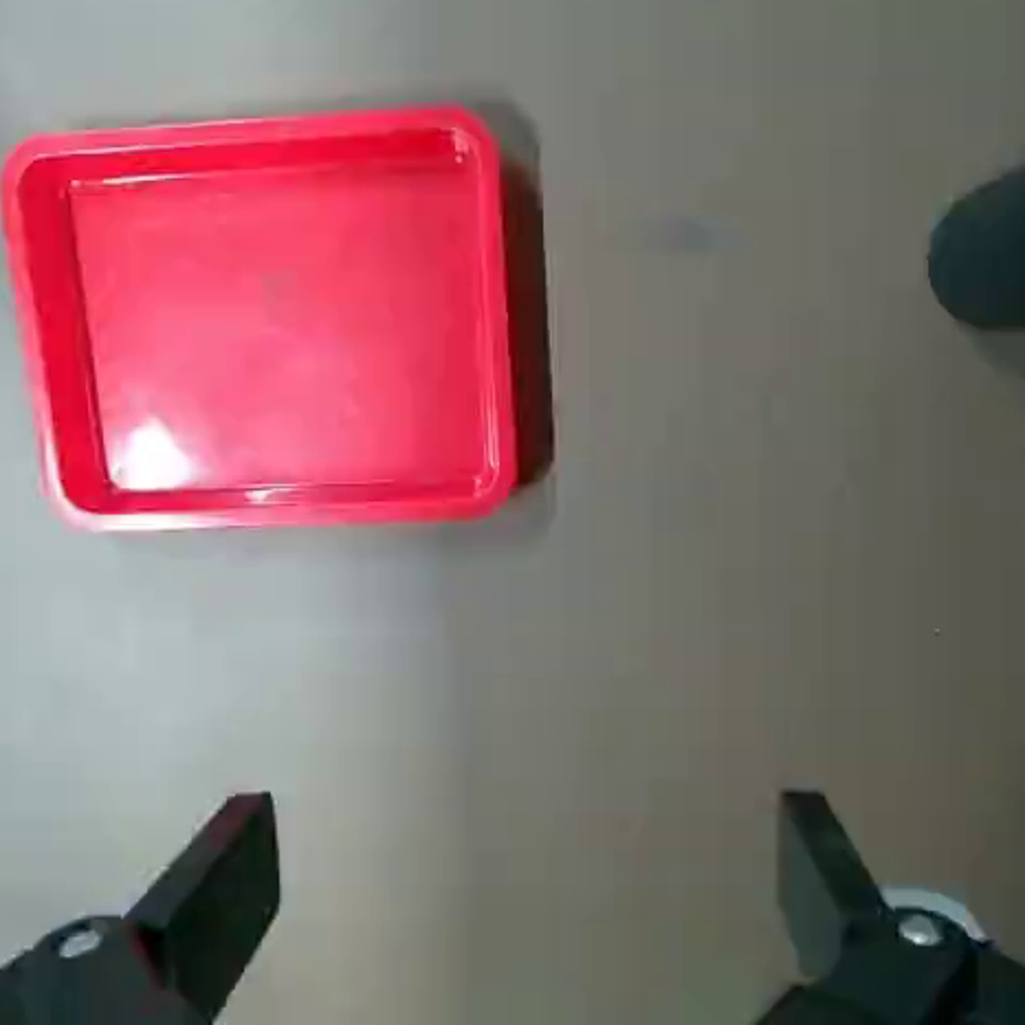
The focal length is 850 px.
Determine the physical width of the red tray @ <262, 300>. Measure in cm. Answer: 32.6
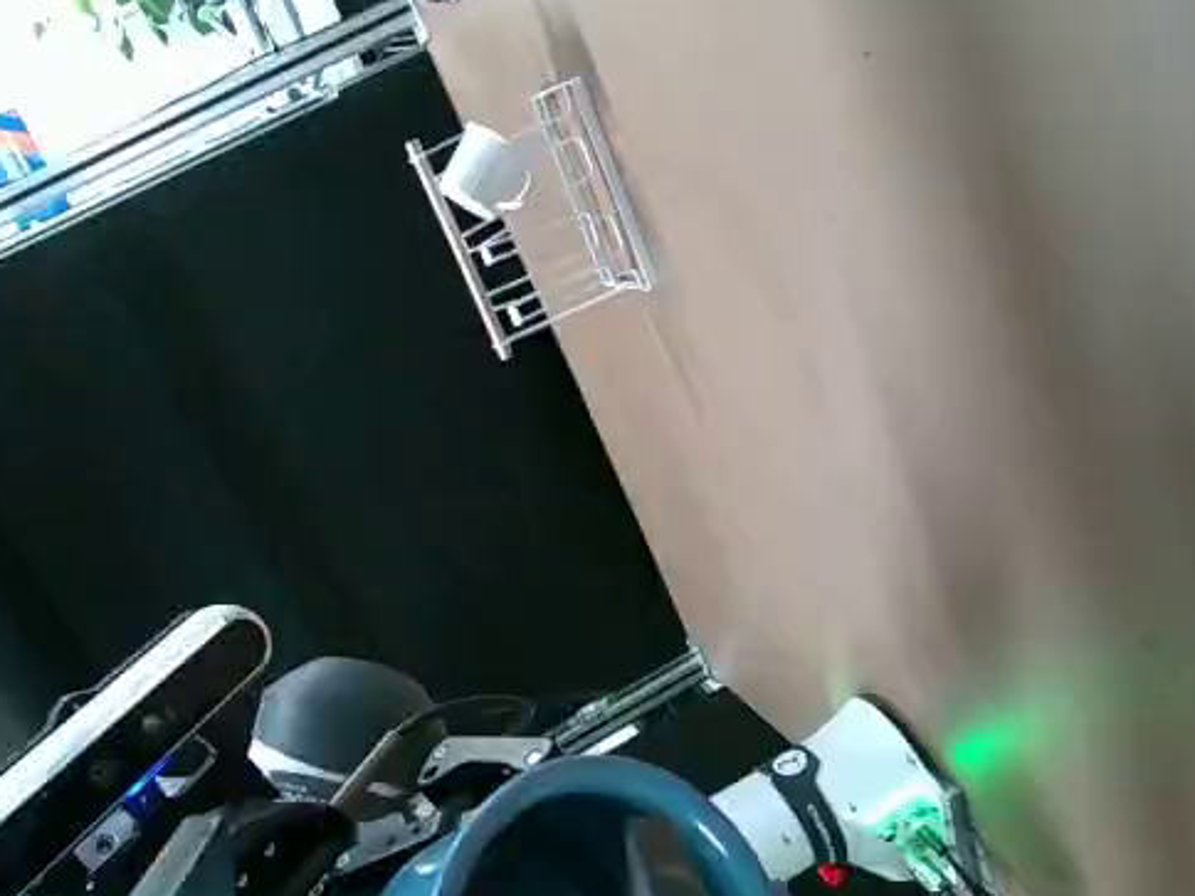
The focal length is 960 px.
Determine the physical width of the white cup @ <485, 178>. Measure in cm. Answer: 8.2
